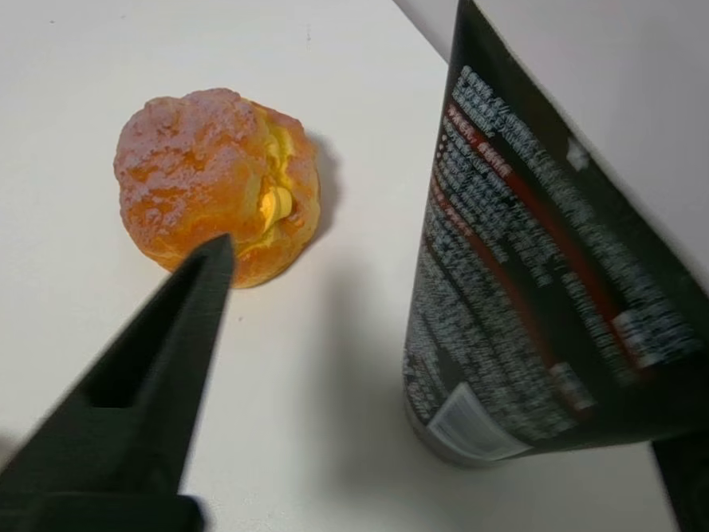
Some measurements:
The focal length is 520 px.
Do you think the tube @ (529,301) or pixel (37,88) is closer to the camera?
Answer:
the tube @ (529,301)
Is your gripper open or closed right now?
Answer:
My gripper is open, with its jaws spread apart.
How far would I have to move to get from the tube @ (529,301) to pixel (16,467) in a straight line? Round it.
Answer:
approximately 7 centimetres
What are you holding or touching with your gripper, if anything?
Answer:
I don't appear to be holding anything between my jaws.
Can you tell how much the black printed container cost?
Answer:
No, I can't tell its price from this photo.
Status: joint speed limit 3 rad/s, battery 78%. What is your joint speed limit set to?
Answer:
3 rad/s
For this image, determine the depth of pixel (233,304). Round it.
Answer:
approximately 22 centimetres
